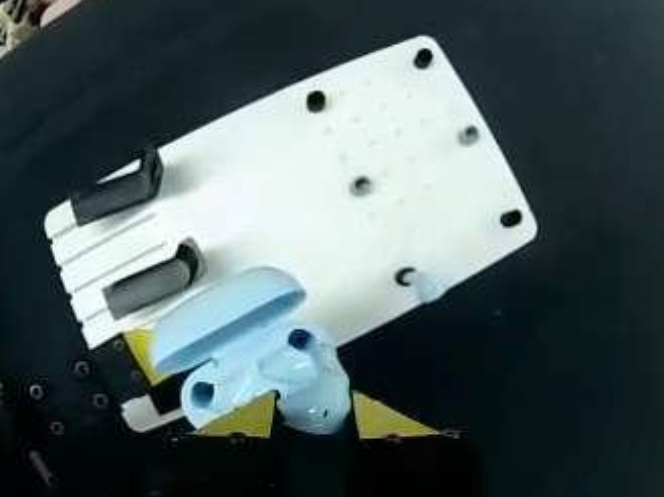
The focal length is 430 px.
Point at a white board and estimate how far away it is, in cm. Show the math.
Location: (259, 182)
Edge pixels: (232, 113), (341, 343)
Apparent size = √((341 - 232)² + (343 - 113)²) = 255 px
Physical size ≈ 15.8 cm
Depth = focal length · physical size / apparent size = 430 · 15.8 / 255 = 26.6 cm
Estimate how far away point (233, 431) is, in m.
0.09
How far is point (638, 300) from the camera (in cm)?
26.3
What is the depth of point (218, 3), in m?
0.28
